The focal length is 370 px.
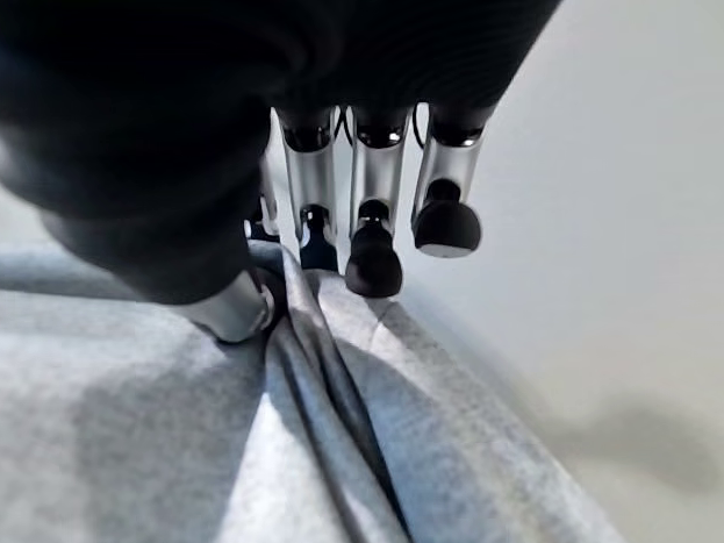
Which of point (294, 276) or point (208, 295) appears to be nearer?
point (208, 295)

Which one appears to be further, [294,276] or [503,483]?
[294,276]

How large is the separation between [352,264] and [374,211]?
0.104 ft

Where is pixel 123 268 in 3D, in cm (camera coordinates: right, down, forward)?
(-4.5, -0.1, 6.7)

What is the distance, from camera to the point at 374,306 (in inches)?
4.58

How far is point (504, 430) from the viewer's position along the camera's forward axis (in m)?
0.09

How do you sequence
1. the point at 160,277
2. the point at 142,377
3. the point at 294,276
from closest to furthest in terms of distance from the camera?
the point at 160,277, the point at 142,377, the point at 294,276

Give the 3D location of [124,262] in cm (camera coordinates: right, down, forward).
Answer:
(-4.4, -0.2, 6.6)

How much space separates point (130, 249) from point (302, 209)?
3.39 inches

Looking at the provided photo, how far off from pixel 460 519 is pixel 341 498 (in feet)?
0.08

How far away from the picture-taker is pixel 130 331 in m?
0.11

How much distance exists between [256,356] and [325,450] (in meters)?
0.04

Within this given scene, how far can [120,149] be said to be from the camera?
1.99 inches

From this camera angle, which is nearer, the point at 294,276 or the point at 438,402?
the point at 438,402

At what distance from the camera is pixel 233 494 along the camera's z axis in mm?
80

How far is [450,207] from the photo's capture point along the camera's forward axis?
115 millimetres

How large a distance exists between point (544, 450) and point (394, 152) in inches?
4.03

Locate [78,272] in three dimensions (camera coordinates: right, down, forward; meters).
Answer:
(-0.098, 0.000, 0.122)

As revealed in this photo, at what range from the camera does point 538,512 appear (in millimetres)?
78

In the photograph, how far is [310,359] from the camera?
100 mm

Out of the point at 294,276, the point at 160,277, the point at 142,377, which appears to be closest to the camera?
the point at 160,277

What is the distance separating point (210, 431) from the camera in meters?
0.09

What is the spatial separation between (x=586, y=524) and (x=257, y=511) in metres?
0.07
